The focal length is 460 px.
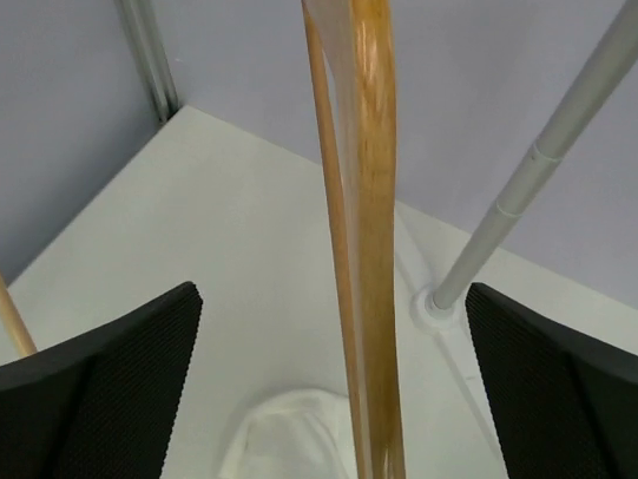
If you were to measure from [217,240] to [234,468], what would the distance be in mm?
274

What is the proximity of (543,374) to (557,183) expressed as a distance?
0.457 meters

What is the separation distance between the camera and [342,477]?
1.485 ft

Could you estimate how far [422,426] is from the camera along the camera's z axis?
0.496 metres

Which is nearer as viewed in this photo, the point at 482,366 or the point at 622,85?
the point at 482,366

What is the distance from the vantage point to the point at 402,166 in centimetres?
59.1

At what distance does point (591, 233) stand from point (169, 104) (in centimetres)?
60.9

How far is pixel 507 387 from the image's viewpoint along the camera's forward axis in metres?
0.115

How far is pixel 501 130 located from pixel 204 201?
386 mm

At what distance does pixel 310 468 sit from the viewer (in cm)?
44.7

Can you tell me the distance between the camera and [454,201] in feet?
1.941

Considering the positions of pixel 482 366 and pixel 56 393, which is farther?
pixel 482 366

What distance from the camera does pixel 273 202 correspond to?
0.635m

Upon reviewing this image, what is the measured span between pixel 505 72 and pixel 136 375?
1.394 ft

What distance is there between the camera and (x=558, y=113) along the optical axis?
258 millimetres

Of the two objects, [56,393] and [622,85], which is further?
[622,85]

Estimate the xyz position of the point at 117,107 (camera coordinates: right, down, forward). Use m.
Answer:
(-0.275, -0.180, 0.637)

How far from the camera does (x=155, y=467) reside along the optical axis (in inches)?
4.56

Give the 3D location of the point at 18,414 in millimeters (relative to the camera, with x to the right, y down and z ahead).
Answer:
(-43, 25, 67)

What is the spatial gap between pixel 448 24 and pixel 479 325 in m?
0.359

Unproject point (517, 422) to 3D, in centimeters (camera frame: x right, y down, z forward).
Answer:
(4.8, 4.4, 10.8)

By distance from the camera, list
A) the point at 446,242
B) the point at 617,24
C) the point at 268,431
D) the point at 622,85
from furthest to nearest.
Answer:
the point at 446,242 → the point at 268,431 → the point at 622,85 → the point at 617,24

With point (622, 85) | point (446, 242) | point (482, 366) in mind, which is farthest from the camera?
point (446, 242)
